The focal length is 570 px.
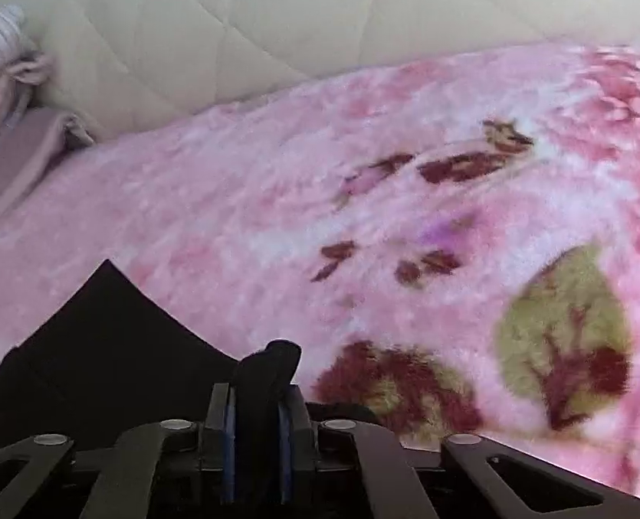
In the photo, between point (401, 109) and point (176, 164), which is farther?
point (176, 164)

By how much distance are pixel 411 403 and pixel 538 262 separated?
0.073m

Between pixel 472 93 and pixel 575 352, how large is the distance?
0.224 metres

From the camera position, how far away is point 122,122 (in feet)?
2.470

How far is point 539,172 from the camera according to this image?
0.247 meters

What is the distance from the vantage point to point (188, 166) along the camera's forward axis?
510 mm

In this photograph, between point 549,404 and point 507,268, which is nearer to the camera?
point 549,404

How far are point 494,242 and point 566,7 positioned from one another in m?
0.251

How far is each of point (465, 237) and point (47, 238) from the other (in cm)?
48.1

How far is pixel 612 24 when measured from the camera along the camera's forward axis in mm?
357

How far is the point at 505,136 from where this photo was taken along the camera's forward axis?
0.937 ft

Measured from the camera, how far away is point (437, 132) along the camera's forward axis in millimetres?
323

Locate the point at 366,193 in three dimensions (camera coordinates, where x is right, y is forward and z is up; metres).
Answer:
(0.025, 0.305, 0.035)

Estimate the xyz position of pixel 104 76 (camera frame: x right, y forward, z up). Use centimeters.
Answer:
(-29.2, 72.6, 25.5)

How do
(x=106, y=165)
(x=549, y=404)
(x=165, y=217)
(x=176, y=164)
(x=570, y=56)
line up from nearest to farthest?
(x=549, y=404)
(x=570, y=56)
(x=165, y=217)
(x=176, y=164)
(x=106, y=165)

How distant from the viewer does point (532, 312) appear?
0.187 metres

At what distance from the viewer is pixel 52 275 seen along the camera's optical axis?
1.524ft

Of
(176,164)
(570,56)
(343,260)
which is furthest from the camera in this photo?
(176,164)

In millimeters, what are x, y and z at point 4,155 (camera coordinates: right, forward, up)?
(-467, 757, 158)

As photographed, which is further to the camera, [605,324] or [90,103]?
[90,103]

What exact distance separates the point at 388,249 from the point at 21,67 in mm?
732

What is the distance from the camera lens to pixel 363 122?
1.281 feet

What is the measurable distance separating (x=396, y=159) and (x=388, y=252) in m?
0.087
